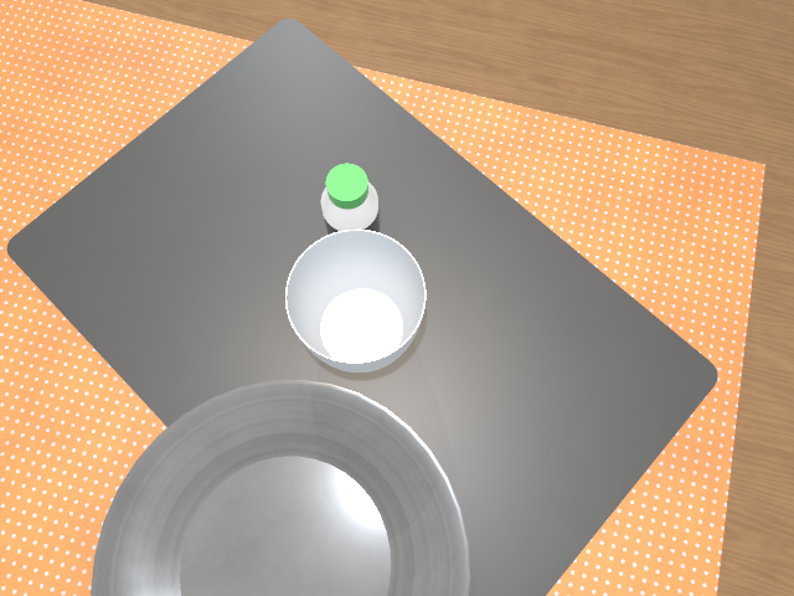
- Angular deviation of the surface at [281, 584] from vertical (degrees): 90°
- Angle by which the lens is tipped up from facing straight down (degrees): 18°
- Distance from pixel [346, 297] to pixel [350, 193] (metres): 0.102 metres
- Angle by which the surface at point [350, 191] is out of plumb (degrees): 90°
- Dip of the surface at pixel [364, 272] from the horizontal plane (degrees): 77°
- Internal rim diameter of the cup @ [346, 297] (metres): 0.093 metres
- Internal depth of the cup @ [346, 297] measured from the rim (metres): 0.088 metres
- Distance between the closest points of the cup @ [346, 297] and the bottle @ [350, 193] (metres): 0.015 metres
